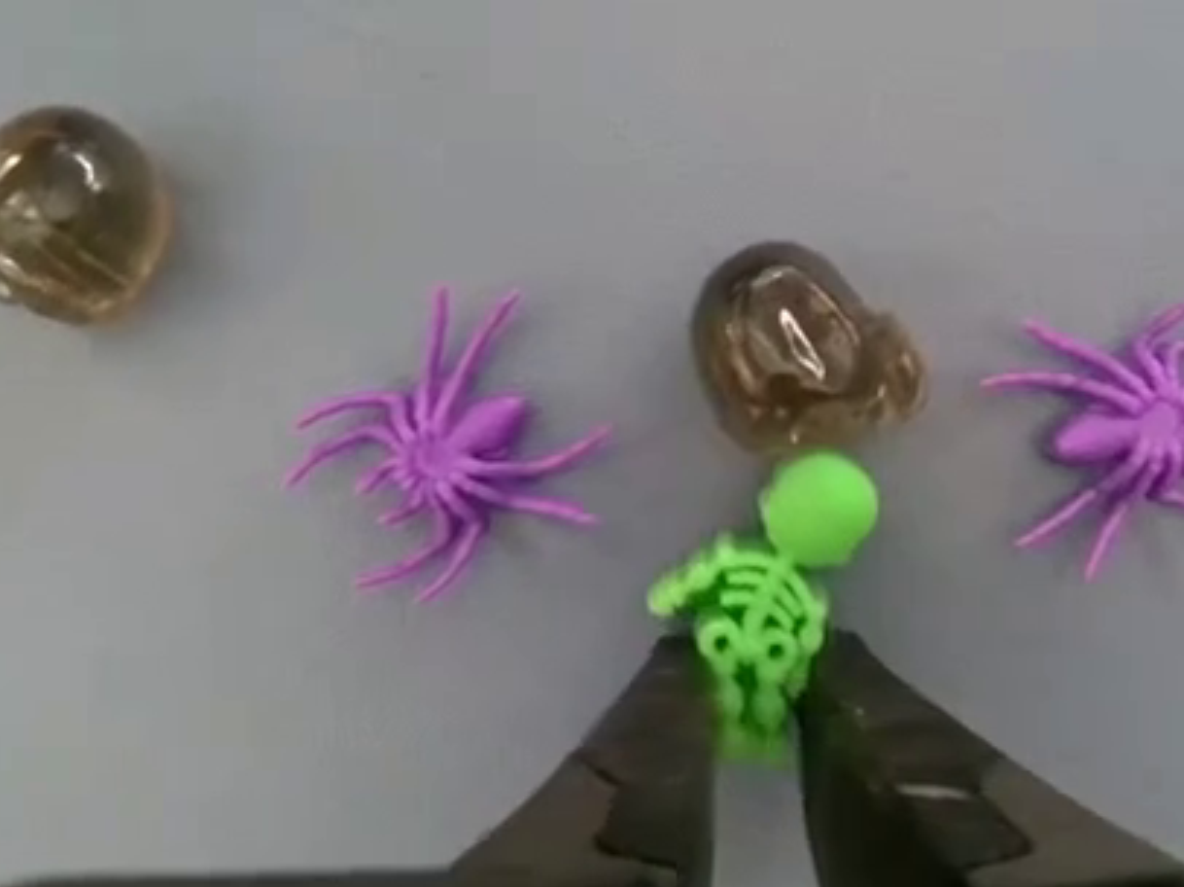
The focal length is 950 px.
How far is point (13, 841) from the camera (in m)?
0.11
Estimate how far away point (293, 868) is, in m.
0.11
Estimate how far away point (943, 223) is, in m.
0.10
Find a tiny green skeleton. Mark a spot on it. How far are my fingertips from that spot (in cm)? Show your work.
Where the fingertips would meet: at (762, 687), depth ≈ 10.9 cm
Tiny green skeleton: at (756, 611), depth ≈ 9.5 cm
Forward = object depth − fingertip depth = 9.5 − 10.9 = -1.4 cm
Right of the fingertips ≈ -0.2 cm
Down from the fingertips ≈ -1.0 cm
Distance = √(forward² + right² + down²) = √((-1.4)² + (-0.2)² + (-1.0)²) = 1.7 cm
